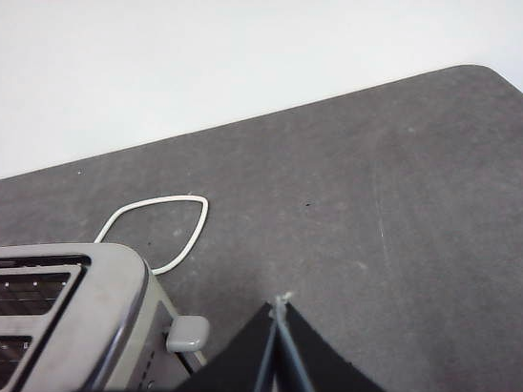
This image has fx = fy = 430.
Would moving the gripper 8.9 centimetres in its pointing direction leave it still before the toaster near x=72, y=317?
Answer: Yes
How far do I shift left or right to line up with the toaster near x=72, y=317? Roughly is fine. Write numbers in words.
Answer: Left thirteen centimetres
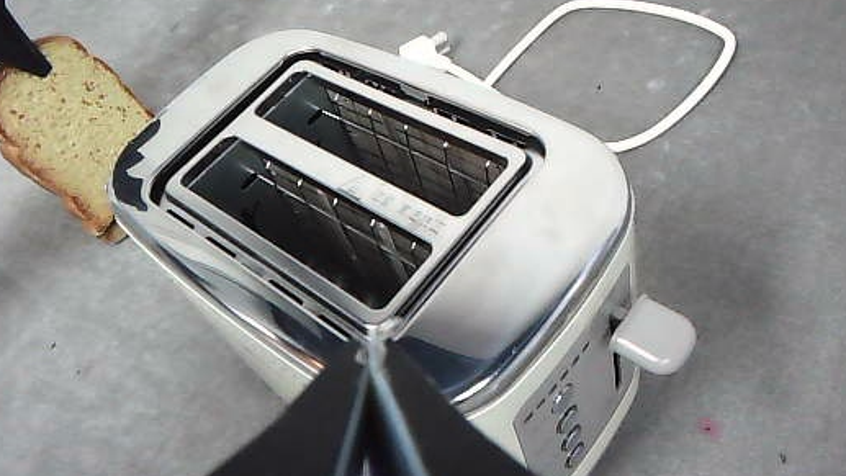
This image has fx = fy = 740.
Would moving the gripper 30 centimetres in its pointing direction leave it still before the toaster near x=342, y=193?
Answer: No
How far do I shift left or right to line up with the button near x=568, y=419? Roughly is fine. Write numbers in words.
Answer: Right eight centimetres
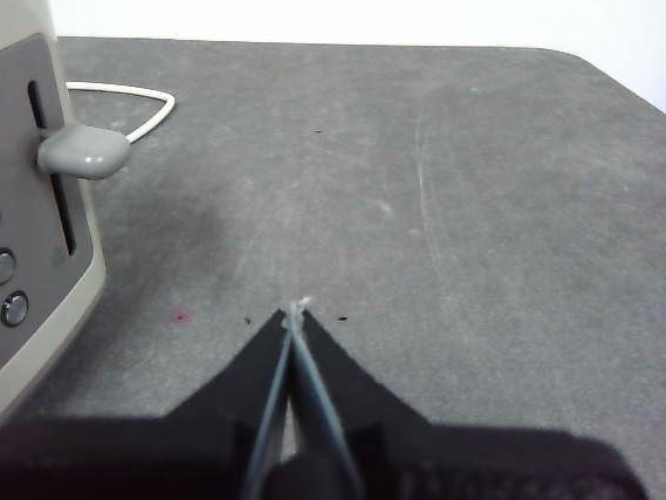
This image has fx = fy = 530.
Would moving the gripper 3 centimetres in its pointing direction leave it still before the grey button near x=14, y=309?
Answer: Yes
How far do I shift left or right to line up with the grey button near x=14, y=309? Roughly is fine. Write numbers in words.
Answer: Left eleven centimetres
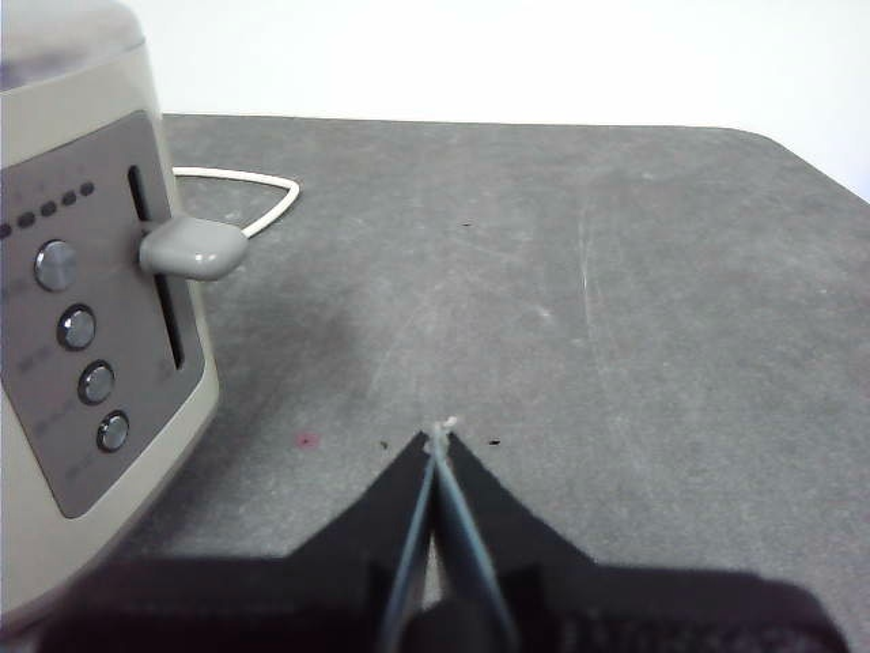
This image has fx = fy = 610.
Would moving the gripper 10 centimetres in its pointing direction leave it still before the grey button near x=113, y=429?
Answer: No
How far do I shift left or right to line up with the grey button near x=113, y=429? Roughly is fine. Write numbers in words.
Answer: Left eleven centimetres
